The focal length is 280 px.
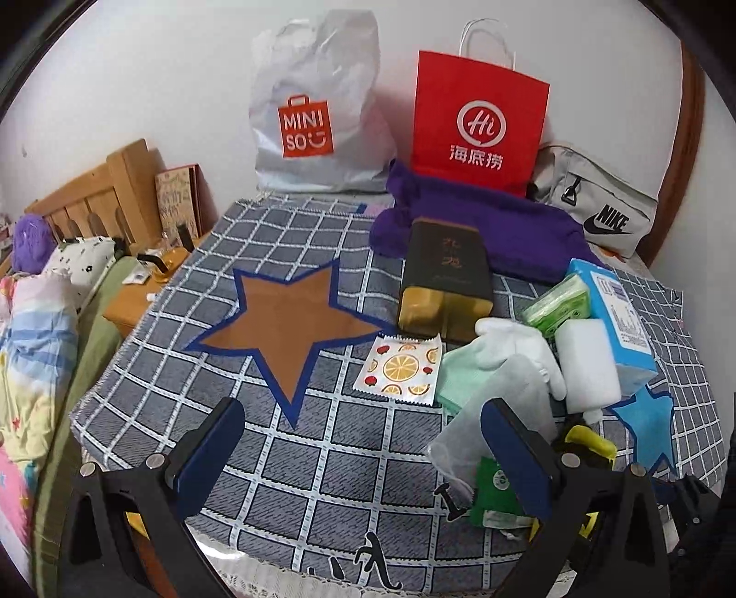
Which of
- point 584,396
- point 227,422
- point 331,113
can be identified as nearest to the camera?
point 227,422

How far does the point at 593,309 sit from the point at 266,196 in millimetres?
522

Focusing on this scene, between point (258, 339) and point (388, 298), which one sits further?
point (388, 298)

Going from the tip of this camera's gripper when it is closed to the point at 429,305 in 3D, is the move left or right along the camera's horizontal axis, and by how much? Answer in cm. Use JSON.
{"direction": "right", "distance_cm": 5.5}

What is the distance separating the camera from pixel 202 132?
514 millimetres

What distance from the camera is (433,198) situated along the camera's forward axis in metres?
0.446

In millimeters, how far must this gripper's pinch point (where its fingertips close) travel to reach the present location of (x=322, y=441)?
86

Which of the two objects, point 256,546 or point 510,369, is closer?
point 256,546

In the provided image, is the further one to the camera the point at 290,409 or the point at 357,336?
the point at 357,336

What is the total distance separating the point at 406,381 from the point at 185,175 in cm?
75.6

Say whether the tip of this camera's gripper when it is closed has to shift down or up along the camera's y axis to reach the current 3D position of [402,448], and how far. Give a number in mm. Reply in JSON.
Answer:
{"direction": "down", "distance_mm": 59}

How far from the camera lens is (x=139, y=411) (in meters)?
0.181

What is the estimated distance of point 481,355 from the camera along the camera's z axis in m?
0.205

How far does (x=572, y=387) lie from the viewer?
7.16 inches

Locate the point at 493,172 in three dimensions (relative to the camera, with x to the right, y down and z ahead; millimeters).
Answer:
(231, -262, 414)

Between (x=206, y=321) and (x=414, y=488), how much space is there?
0.241 meters

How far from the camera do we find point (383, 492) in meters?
0.168

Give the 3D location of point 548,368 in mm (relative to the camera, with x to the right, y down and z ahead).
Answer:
(148, 39, 190)

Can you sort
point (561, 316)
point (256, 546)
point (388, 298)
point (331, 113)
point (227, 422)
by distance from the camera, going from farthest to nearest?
point (331, 113) → point (388, 298) → point (561, 316) → point (256, 546) → point (227, 422)

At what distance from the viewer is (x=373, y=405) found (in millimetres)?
210

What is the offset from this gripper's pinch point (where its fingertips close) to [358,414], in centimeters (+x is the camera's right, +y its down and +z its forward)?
(-0.3, 3.7, 7.5)

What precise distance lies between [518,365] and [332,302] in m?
0.183

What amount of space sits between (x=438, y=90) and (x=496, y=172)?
0.581ft

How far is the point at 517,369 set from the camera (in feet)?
0.631

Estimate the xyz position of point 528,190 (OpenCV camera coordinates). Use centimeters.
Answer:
(32.9, -25.8, 45.0)

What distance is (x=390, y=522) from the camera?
15.3 cm

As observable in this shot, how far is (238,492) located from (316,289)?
20.9 cm
